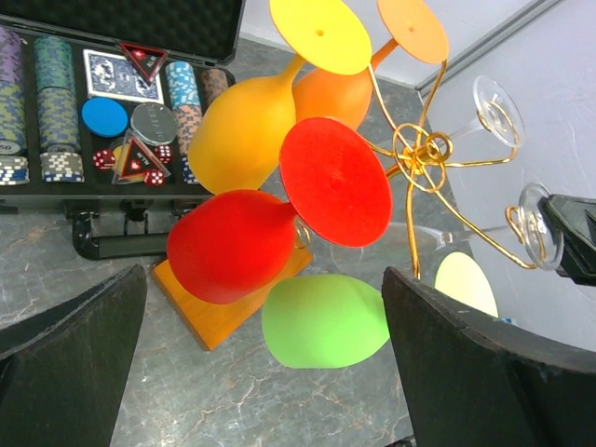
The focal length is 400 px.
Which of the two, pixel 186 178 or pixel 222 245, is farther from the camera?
pixel 186 178

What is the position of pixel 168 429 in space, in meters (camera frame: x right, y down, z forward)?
(-0.144, 0.228, 0.432)

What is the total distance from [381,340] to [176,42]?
1.570 feet

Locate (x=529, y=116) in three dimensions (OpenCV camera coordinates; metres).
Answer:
(0.478, -0.221, 0.862)

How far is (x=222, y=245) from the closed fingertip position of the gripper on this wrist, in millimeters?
130

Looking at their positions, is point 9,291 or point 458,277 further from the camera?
point 9,291

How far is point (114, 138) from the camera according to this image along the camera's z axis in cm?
45.3

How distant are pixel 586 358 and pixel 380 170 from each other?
17.6 centimetres

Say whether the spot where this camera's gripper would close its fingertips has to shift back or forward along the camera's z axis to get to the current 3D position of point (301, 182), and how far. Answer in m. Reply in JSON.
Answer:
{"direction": "forward", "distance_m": 0.054}

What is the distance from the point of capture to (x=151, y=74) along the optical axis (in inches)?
19.63

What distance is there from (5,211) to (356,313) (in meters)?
0.369

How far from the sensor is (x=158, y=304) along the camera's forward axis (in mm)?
472

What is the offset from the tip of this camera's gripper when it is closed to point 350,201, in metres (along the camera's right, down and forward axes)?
(0.040, -0.031, 0.069)

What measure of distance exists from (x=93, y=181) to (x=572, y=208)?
0.456 meters

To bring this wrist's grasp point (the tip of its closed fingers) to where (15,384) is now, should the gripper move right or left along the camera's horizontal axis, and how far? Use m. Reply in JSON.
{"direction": "left", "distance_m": 0.038}

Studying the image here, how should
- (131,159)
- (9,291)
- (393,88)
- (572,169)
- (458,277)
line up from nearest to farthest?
(458,277)
(9,291)
(131,159)
(572,169)
(393,88)

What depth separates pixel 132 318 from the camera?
0.129 meters

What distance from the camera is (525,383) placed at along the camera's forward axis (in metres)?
0.069

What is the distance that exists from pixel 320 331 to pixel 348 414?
336 millimetres

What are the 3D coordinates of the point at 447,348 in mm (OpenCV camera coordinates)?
(35, 29, 97)

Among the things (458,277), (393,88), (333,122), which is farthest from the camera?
(393,88)

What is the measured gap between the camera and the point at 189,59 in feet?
1.818

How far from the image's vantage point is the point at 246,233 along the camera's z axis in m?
0.266

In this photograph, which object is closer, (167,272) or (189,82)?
(167,272)

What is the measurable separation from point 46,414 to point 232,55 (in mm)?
594

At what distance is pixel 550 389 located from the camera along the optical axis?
0.063m

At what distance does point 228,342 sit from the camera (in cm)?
50.8
